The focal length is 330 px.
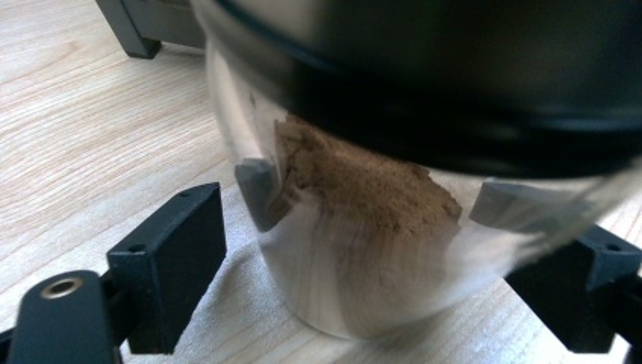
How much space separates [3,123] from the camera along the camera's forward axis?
0.345 feet

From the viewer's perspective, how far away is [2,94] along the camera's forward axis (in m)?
0.113

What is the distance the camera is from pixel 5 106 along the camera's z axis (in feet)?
0.359

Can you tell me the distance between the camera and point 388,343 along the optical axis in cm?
6.6

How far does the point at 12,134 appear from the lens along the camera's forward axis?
0.338 ft
